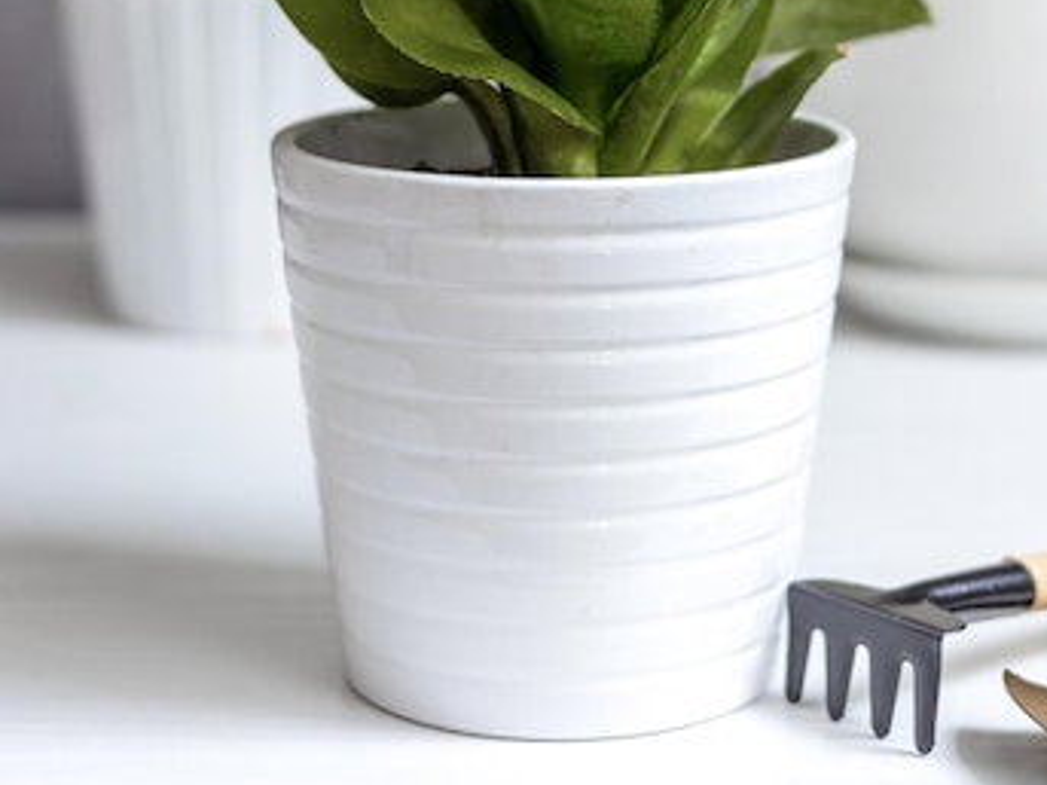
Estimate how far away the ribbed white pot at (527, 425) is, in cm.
94.5
